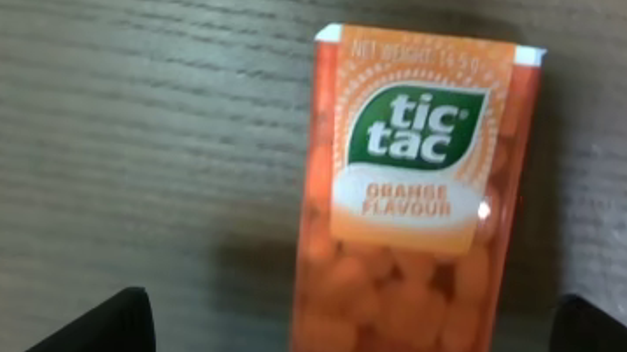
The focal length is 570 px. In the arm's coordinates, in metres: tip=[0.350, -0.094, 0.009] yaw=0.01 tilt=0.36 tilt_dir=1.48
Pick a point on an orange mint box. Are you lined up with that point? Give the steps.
Orange mint box: at (419, 216)
Where the gripper would land: (341, 321)
Error right in the picture: about 0.013 m
Error up in the picture: about 0.019 m
Picture right, in the arm's axes = (cos(yaw), sin(yaw)) = (cos(0.01), sin(0.01)) = (1.000, 0.010)
Picture up, in the arm's axes = (-sin(yaw), cos(yaw)) = (-0.010, 1.000)
Move = error right * picture right + error up * picture up = 0.013 * (1.000, 0.010) + 0.019 * (-0.010, 1.000) = (0.013, 0.019) m
Goal = tip + move = (0.350, -0.094) + (0.013, 0.019) = (0.363, -0.075) m
Distance to move = sqrt(0.013^2 + 0.019^2) = 0.023 m
Lined up (within 0.02 m)? 0.023 >= 0.02, so no
